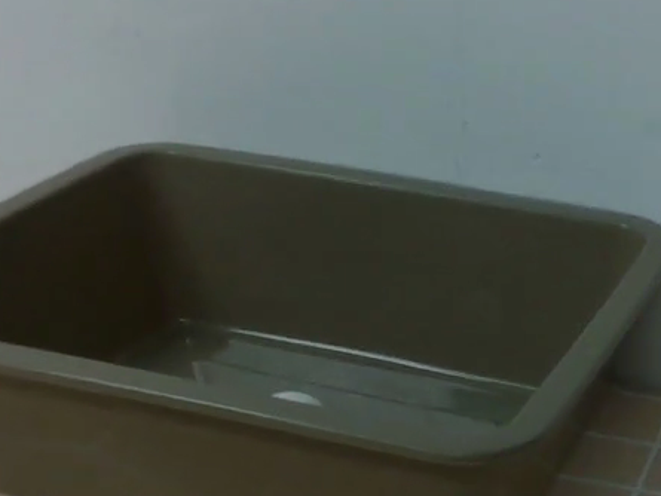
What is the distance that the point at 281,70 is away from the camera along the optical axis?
68.1 cm

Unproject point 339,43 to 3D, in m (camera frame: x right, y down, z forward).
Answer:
(0.005, -0.097, 0.660)

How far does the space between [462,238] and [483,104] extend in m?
0.065

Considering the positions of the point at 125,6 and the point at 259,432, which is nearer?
the point at 259,432

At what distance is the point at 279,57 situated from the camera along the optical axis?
26.75 inches

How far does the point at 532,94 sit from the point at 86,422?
24.9 centimetres

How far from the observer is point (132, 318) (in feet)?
2.353

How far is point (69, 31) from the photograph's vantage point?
2.390ft

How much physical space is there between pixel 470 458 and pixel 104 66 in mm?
360

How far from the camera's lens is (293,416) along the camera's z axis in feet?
1.560

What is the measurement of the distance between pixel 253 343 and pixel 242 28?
160mm

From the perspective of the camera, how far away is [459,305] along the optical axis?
2.182 ft

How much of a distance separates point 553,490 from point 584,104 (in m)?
0.177

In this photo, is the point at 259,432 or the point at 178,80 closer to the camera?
the point at 259,432

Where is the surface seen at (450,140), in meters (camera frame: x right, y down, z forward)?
(0.058, -0.052, 0.655)

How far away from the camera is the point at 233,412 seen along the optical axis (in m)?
0.481

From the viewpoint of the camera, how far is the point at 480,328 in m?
0.663

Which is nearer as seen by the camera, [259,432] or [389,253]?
[259,432]

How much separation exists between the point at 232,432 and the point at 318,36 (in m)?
0.237

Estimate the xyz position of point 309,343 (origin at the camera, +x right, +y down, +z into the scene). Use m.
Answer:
(-0.011, 0.050, 0.709)

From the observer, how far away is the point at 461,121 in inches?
25.49
